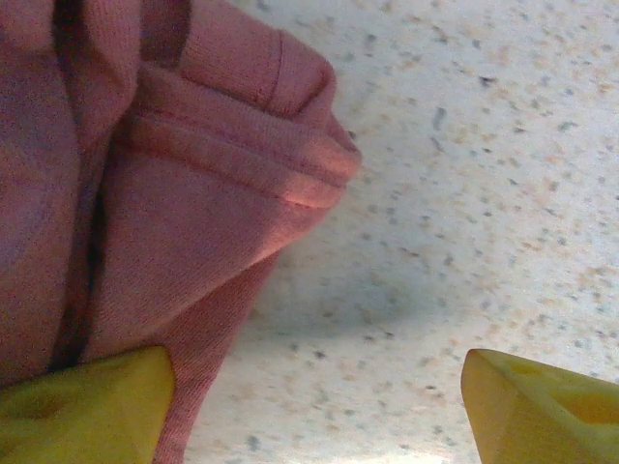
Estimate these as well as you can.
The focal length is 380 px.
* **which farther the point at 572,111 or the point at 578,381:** the point at 572,111
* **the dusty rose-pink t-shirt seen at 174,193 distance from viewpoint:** 8 centimeters
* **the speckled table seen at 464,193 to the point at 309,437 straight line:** 8 centimeters
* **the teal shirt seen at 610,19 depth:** not visible
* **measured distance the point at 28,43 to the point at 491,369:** 11 centimeters
